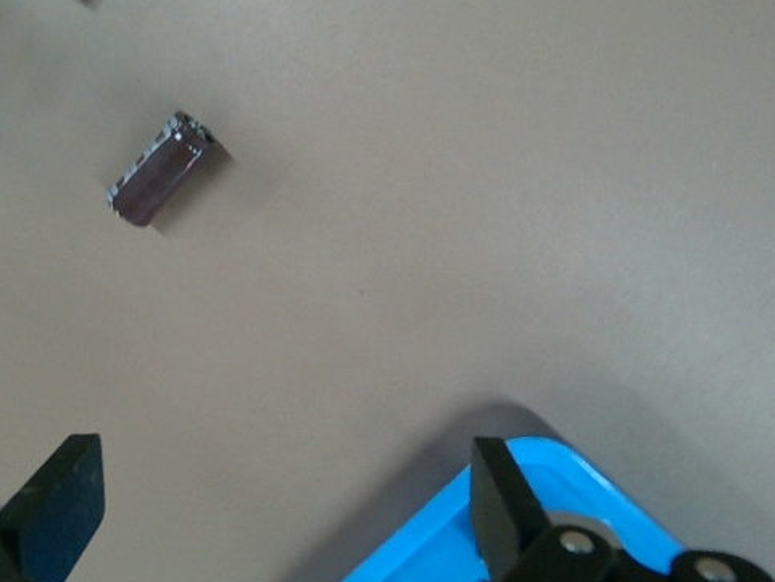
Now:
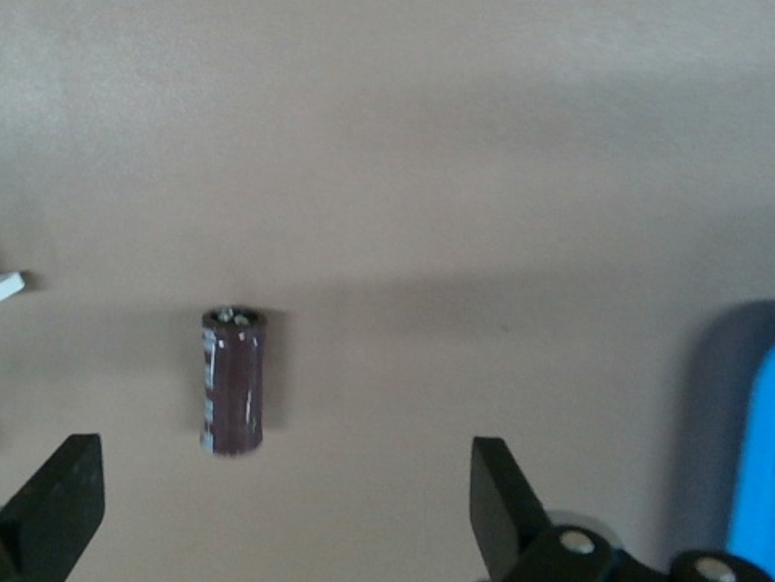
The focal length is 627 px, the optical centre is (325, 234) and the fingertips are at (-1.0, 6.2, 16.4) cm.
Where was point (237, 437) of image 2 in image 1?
[134, 207]
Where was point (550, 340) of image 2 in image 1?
[383, 326]
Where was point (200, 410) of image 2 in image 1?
[124, 169]
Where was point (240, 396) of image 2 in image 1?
[161, 182]
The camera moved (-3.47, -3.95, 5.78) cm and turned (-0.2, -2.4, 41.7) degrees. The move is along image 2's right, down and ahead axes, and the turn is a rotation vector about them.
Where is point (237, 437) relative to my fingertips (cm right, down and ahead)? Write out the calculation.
Same point in image 1: (134, 207)
Lens distortion: small
With the camera's turn undone = (134, 207) rotated by (0.2, 2.4, -41.7) degrees = (189, 329)
Shift in y = 329 - 437 = -108 px
Pixels from centre = 329 - 234 = 95 px
Depth = (focal length × move down - pixels from centre × move ahead) / shift = (627 × (-3.95) - 95 × 5.78) / (-108) = (-2476.65 - 549.1) / (-108) = -3025.75 / (-108) = 28.0 cm
Right of the camera = (x - centre x) × depth / focal length = (237 - 325) × 28.0 / 627 = -3.9 cm
Down from the camera = (y - centre y) × depth / focal length = (437 - 234) × 28.0 / 627 = 9.1 cm
Offset = (right, down, depth) - fingertips = (-3.9, 9.1, 28.0) - (-1.0, 6.2, 16.4) = (-2.9, 2.9, 11.6) cm
Between the fingers? no
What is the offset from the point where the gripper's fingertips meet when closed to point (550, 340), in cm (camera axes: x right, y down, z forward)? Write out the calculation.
Same point in image 1: (383, 326)
Lens distortion: small
With the camera's turn undone = (383, 326) rotated by (0.2, 2.4, -41.7) degrees = (453, 253)
Shift in x = 453 - 550 = -97 px
Pixels from centre = 453 - 325 = 128 px
Depth = (focal length × move right - pixels from centre × move ahead) / shift = (627 × (-3.47) - 128 × 5.78) / (-97) = (-2175.69 - 739.84) / (-97) = -2915.53 / (-97) = 30.1 cm
Right of the camera = (x - centre x) × depth / focal length = (550 - 325) × 30.1 / 627 = 10.8 cm
Down from the camera = (y - centre y) × depth / focal length = (340 - 234) × 30.1 / 627 = 5.1 cm
Offset = (right, down, depth) - fingertips = (10.8, 5.1, 30.1) - (-1.0, 6.2, 16.4) = (11.8, -1.1, 13.7) cm
Between the fingers? no
